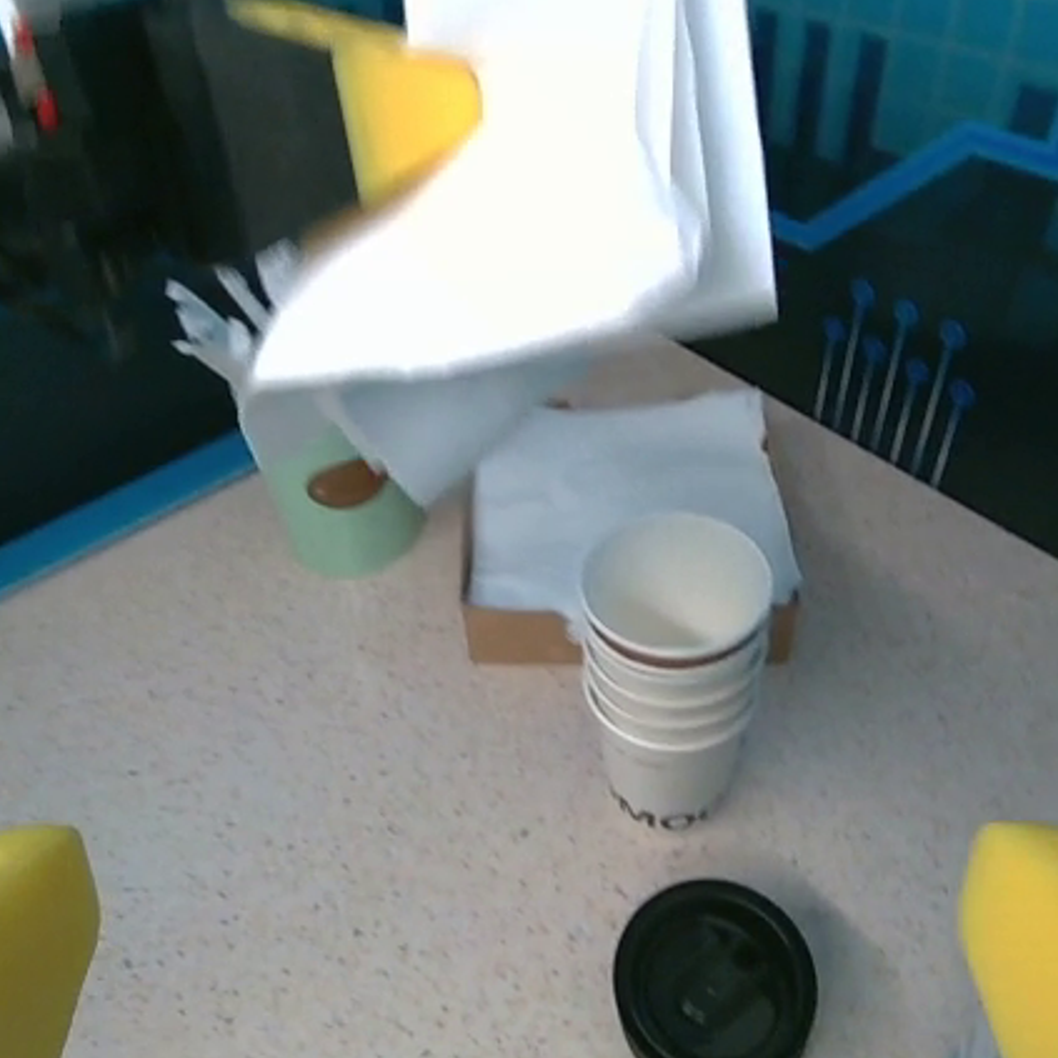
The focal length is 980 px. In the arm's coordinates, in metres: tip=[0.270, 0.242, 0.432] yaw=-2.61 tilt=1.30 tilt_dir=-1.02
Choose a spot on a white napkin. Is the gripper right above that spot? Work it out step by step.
White napkin: pixel (531, 178)
Where the gripper would land: below the image
Gap right in the image ≈ 0.003 m
Gap up in the image ≈ 0.165 m
Image right, in the arm's axes = (cos(yaw), sin(yaw)) = (cos(-2.61), sin(-2.61)) = (-0.862, -0.507)
Image up, in the arm's axes = (-sin(yaw), cos(yaw)) = (0.507, -0.862)
Move = gap right × image right + gap up × image up = 0.003 × (-0.862, -0.507) + 0.165 × (0.507, -0.862) = (0.081, -0.144) m
Target = tip + move = (0.270, 0.242) + (0.081, -0.144) = (0.351, 0.098) m
Length of the move = √(0.081² + (-0.144)²) = 0.165 m
Lined up (within 0.02 m)? 0.165 ≥ 0.02, so no
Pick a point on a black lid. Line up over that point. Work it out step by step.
Black lid: pixel (714, 981)
Where the gripper would land: below the image
Gap right in the image ≈ 0.063 m
Gap up in the image ≈ 0.142 m
Image right, in the arm's axes = (cos(yaw), sin(yaw)) = (cos(-2.61), sin(-2.61)) = (-0.862, -0.507)
Image up, in the arm's axes = (-sin(yaw), cos(yaw)) = (0.507, -0.862)
Move = gap right × image right + gap up × image up = 0.063 × (-0.862, -0.507) + 0.142 × (0.507, -0.862) = (0.018, -0.154) m
Target = tip + move = (0.270, 0.242) + (0.018, -0.154) = (0.288, 0.088) m
Length of the move = √(0.018² + (-0.154)²) = 0.155 m
Lined up already (within 0.02 m)? 0.155 ≥ 0.02, so no
